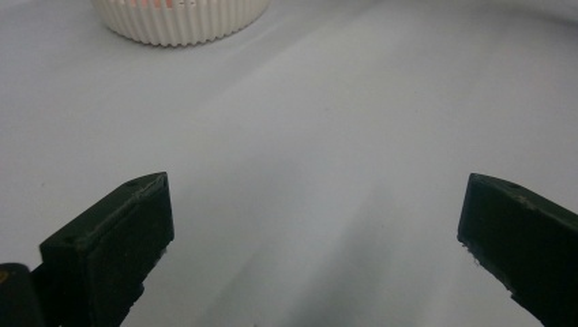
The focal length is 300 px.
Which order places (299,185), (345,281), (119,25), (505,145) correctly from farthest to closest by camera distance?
1. (119,25)
2. (505,145)
3. (299,185)
4. (345,281)

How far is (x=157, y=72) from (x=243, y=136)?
88mm

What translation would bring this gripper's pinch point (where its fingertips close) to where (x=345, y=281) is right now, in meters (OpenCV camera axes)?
(0.015, 0.045, 0.017)

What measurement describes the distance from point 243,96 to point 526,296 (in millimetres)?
174

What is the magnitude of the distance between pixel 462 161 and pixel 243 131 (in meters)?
0.134

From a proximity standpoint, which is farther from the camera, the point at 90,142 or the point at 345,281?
the point at 90,142

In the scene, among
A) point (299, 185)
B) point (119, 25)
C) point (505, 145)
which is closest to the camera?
point (299, 185)

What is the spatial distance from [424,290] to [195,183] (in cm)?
12.1

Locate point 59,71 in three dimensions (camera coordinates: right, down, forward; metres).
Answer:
(-0.158, -0.063, 0.202)

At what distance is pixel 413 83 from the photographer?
0.222 metres

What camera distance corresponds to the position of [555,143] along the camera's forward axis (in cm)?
19.3

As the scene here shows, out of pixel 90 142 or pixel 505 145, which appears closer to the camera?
pixel 90 142

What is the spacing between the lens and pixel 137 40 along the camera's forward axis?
221 mm

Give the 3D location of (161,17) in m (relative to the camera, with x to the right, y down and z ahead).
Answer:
(-0.086, -0.100, 0.200)

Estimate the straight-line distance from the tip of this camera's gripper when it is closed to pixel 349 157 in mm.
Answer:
67

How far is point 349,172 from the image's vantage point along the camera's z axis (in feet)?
0.545

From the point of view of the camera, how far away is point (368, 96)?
0.687 ft

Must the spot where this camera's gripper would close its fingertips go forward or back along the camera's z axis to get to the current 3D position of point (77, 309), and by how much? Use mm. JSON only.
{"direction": "back", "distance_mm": 57}

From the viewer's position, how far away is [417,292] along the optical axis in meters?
0.128

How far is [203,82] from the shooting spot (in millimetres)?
205

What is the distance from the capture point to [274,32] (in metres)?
0.254

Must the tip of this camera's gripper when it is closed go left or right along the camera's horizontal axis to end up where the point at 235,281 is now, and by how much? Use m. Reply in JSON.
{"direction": "left", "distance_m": 0.033}

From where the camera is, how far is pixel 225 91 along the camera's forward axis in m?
0.201

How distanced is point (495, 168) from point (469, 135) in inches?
1.07

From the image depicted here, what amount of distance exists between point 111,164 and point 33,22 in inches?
6.91

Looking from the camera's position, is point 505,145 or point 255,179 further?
point 505,145

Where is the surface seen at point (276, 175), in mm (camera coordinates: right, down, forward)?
(-6, 7, 162)
